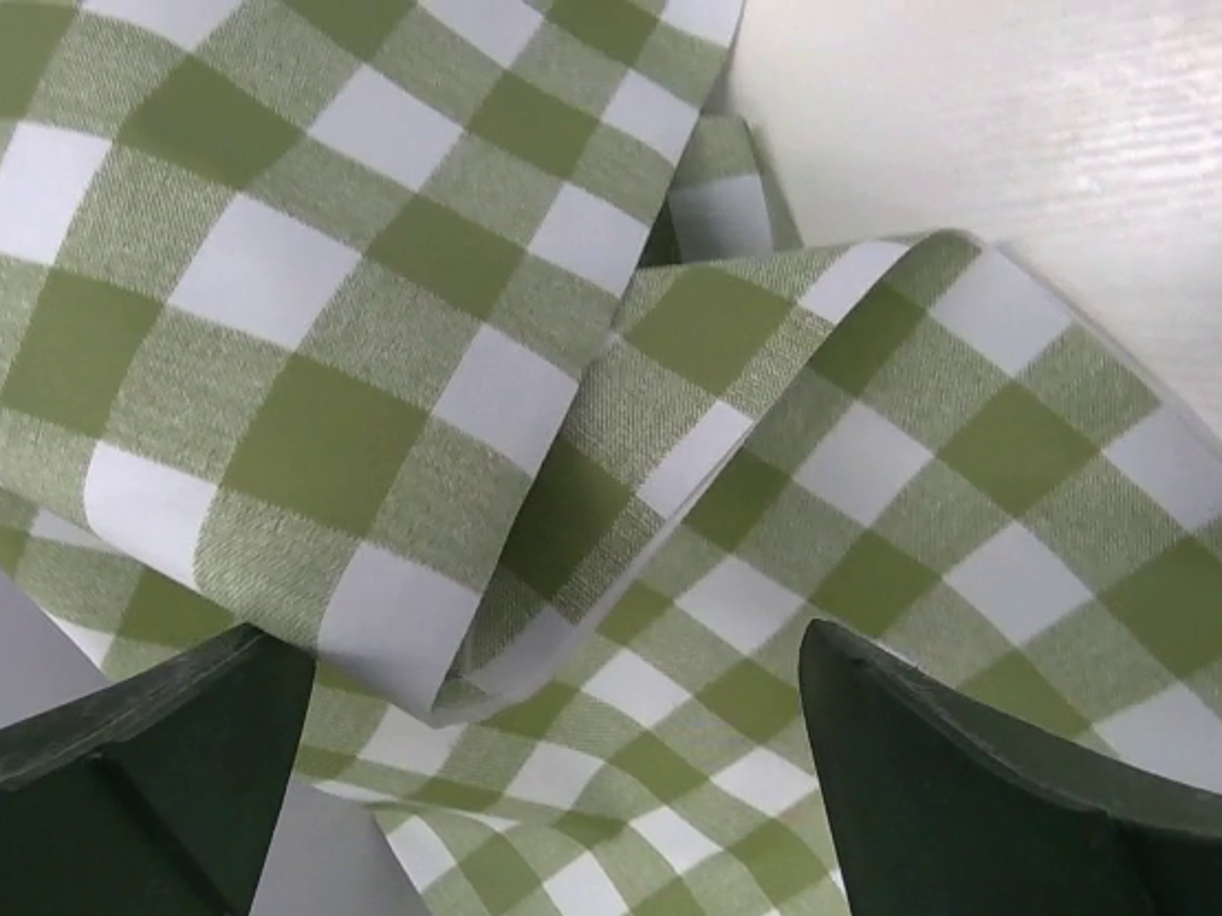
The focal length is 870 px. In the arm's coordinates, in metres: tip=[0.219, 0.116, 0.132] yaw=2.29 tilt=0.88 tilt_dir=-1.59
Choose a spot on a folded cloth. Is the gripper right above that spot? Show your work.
Folded cloth: pixel (525, 441)
Going straight down, the gripper lands at: (562, 627)
Gap right in the image ≈ -0.011 m
Gap up in the image ≈ 0.031 m
Image right, in the arm's axes = (cos(yaw), sin(yaw)) = (cos(2.29), sin(2.29)) = (-0.659, 0.752)
Image up, in the arm's axes = (-sin(yaw), cos(yaw)) = (-0.752, -0.659)
Move = gap right × image right + gap up × image up = -0.011 × (-0.659, 0.752) + 0.031 × (-0.752, -0.659) = (-0.016, -0.029) m
New position = tip + move = (0.219, 0.116) + (-0.016, -0.029) = (0.203, 0.087) m
Length of the move = √((-0.016)² + (-0.029)²) = 0.033 m
Lined up (within 0.02 m)? 0.033 ≥ 0.02, so no
